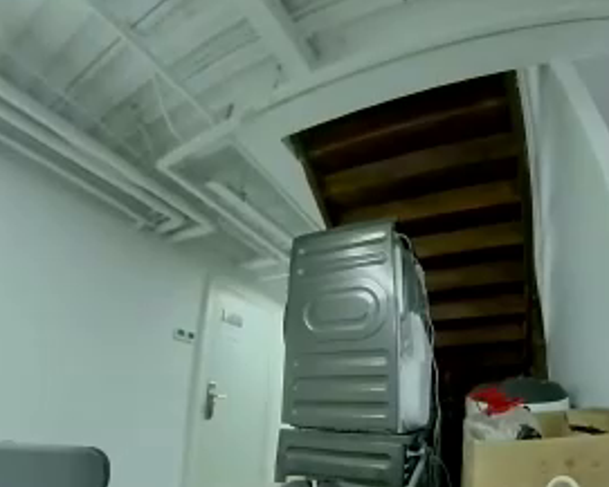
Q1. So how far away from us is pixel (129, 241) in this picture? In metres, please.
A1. 2.379

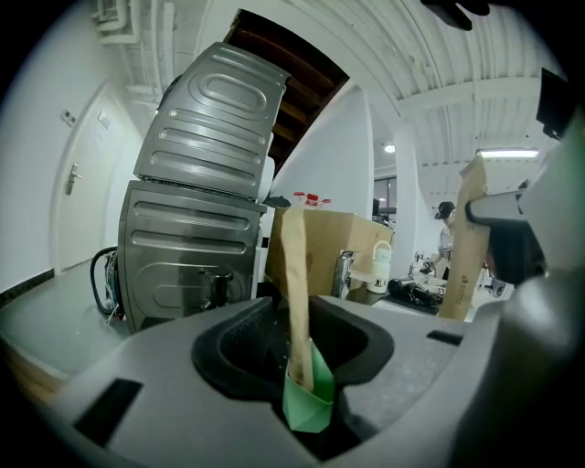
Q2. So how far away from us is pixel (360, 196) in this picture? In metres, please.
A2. 1.015

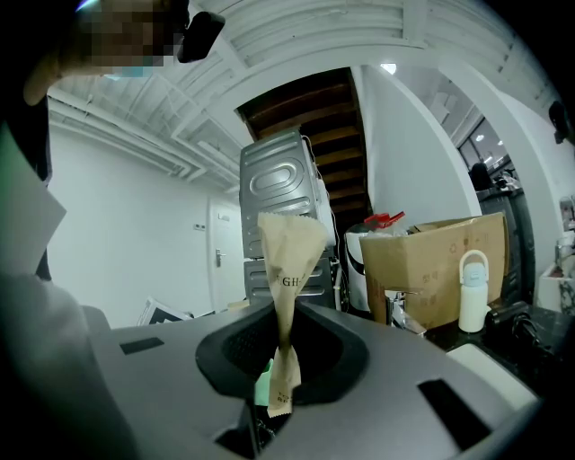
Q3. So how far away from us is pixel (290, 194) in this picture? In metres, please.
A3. 0.727

